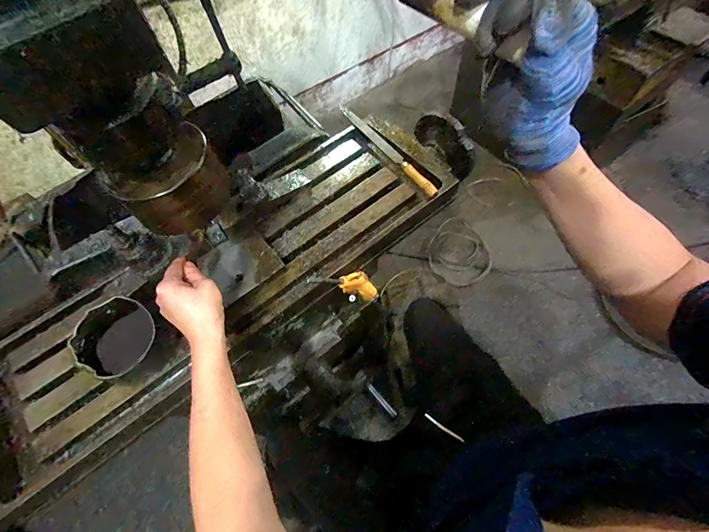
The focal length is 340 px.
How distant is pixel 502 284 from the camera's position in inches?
58.53

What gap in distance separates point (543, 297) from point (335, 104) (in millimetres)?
1531

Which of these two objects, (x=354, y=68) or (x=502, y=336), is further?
(x=354, y=68)

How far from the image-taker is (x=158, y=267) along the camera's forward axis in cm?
48.3

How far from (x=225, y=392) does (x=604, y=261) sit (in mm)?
401

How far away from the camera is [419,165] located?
2.061 feet

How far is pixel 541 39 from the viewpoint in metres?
0.196

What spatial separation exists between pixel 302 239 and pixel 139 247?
229mm

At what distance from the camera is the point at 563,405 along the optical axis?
4.068ft

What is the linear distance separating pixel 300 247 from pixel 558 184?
37.3 centimetres

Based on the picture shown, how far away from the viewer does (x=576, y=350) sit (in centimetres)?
131.2

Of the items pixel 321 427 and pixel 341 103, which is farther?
pixel 341 103

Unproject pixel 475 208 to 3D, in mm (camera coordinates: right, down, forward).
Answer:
(517, -245, 1443)

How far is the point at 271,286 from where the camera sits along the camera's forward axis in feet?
1.712

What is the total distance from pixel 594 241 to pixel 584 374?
1227 millimetres

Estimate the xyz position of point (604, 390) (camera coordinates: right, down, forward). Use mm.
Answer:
(906, 452, 1229)

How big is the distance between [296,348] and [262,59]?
1.523m

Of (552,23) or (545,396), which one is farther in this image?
(545,396)

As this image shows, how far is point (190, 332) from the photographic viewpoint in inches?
15.22

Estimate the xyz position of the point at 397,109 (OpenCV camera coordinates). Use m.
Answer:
(0.259, -0.947, 2.057)

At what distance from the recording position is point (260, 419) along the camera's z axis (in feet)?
2.036

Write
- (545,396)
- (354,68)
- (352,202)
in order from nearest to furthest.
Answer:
1. (352,202)
2. (545,396)
3. (354,68)

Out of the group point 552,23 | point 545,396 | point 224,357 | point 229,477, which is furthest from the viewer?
point 545,396
